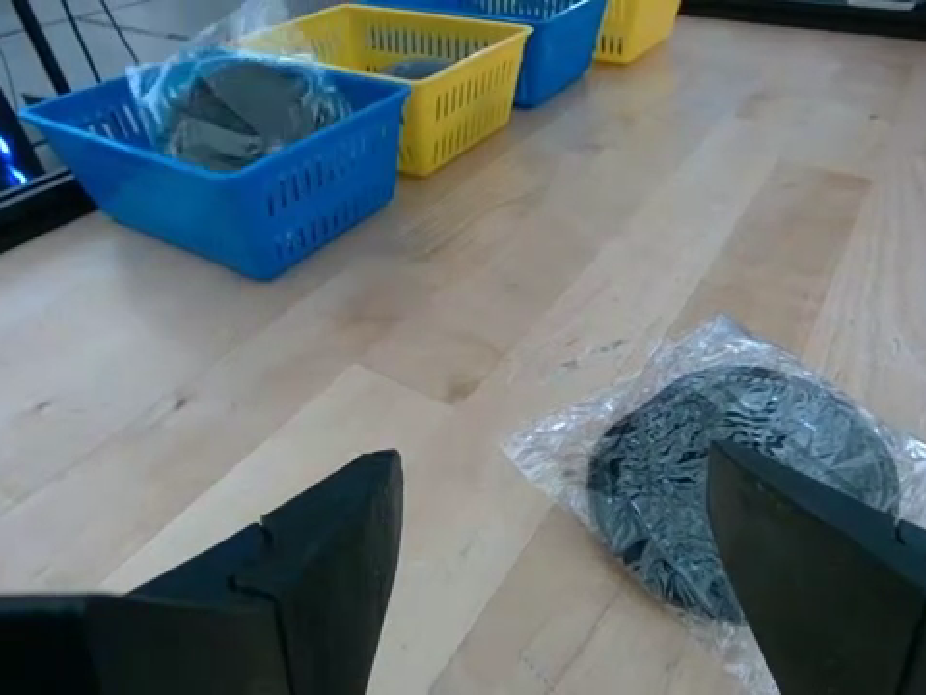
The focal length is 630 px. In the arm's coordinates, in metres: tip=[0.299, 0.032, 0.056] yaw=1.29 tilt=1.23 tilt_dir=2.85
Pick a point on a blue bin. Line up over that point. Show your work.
Blue bin: pixel (253, 215)
Going straight down, the gripper lands at: (530, 647)
Error right in the picture ≈ -0.104 m
Error up in the picture ≈ 0.154 m
Picture right, in the arm's axes = (cos(yaw), sin(yaw)) = (cos(1.29), sin(1.29)) = (0.277, 0.961)
Picture up, in the arm's axes = (-sin(yaw), cos(yaw)) = (-0.961, 0.277)
Move = error right × picture right + error up × picture up = -0.104 × (0.277, 0.961) + 0.154 × (-0.961, 0.277) = (-0.177, -0.057) m
Target = tip + move = (0.299, 0.032) + (-0.177, -0.057) = (0.122, -0.025) m
Length of the move = √((-0.177)² + (-0.057)²) = 0.186 m
Already lined up (within 0.02 m)? 0.186 ≥ 0.02, so no
